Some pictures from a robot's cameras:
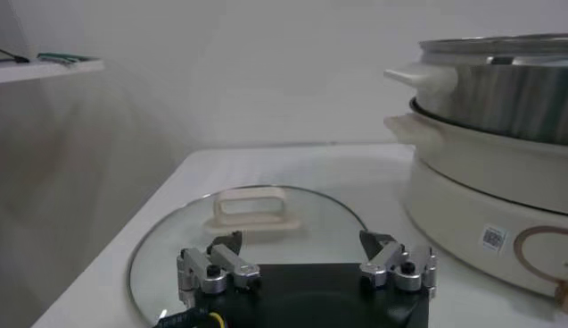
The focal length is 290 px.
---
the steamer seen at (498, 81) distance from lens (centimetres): 23
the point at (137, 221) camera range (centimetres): 42
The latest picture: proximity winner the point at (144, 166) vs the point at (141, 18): point at (141, 18)
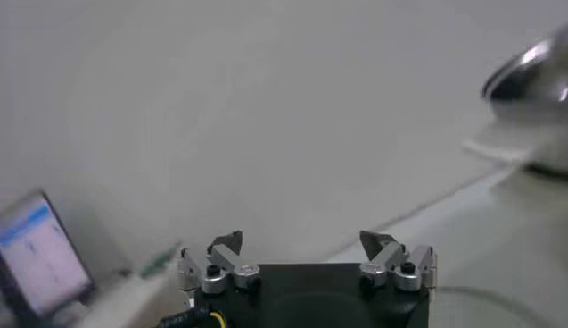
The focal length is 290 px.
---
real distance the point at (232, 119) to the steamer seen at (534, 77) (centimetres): 48
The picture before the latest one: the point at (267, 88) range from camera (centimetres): 63
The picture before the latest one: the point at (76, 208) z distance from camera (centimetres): 78
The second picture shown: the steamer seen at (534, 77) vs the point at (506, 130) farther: steamer seen at (534, 77)
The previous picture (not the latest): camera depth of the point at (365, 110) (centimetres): 65
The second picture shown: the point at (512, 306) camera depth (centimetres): 32
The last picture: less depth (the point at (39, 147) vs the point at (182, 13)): point at (182, 13)
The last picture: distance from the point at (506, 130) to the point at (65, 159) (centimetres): 78
